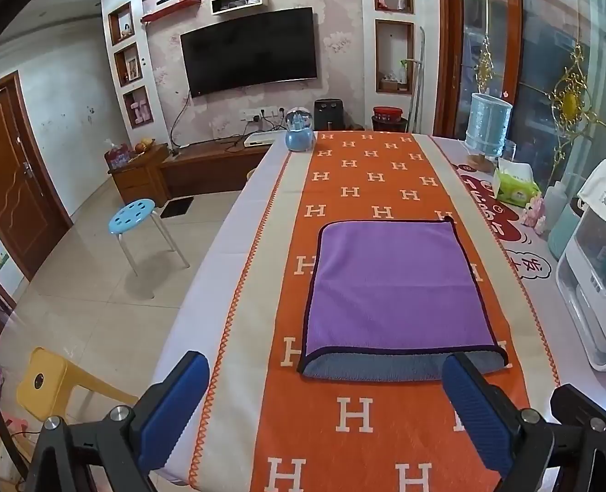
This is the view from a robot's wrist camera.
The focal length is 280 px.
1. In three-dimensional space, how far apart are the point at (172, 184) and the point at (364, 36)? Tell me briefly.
Best guess: 206.3 cm.
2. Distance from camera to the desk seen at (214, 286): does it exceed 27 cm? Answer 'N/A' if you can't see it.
Yes.
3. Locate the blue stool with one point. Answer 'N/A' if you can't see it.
(134, 217)
